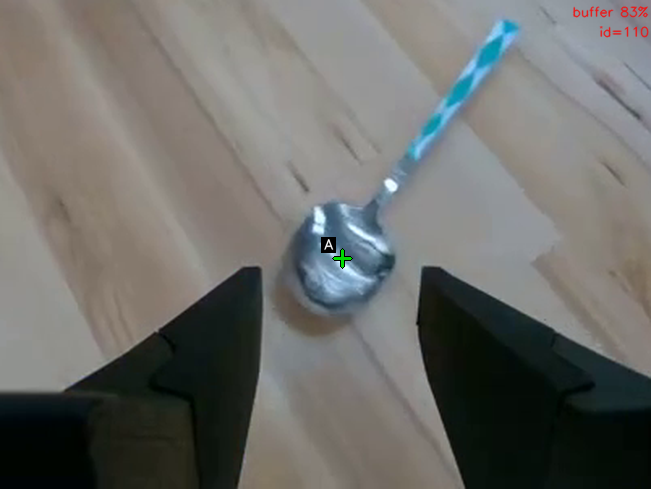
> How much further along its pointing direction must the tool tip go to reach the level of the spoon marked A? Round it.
About 7 cm
